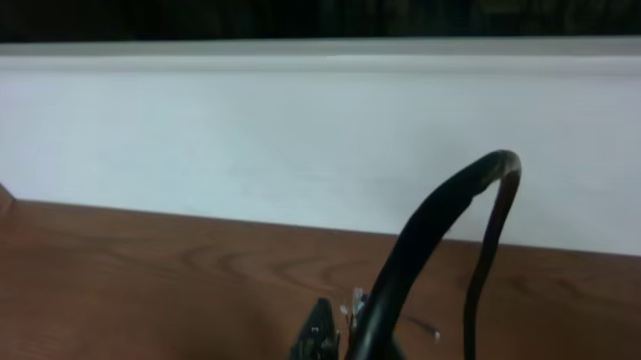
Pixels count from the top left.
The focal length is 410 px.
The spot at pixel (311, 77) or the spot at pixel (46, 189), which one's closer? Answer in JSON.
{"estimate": "spot at pixel (311, 77)"}
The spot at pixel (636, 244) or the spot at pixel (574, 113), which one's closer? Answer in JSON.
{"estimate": "spot at pixel (574, 113)"}
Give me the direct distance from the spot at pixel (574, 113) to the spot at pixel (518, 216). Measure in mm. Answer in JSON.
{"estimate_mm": 214}
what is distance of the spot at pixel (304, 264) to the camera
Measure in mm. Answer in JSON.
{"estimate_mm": 773}
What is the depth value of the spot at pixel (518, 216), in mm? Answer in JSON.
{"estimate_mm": 686}
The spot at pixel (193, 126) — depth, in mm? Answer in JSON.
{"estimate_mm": 703}
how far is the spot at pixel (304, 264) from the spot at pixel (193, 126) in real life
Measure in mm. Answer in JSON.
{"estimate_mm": 324}
